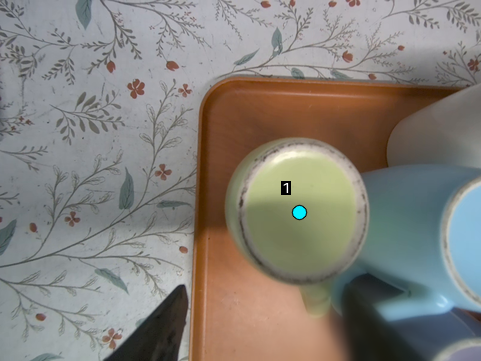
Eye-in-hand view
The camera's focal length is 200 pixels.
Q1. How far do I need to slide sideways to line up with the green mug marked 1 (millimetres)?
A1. 17 millimeters to the right

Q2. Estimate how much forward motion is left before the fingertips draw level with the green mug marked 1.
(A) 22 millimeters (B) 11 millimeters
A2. B

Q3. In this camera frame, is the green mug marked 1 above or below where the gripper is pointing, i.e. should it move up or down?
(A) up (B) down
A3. A

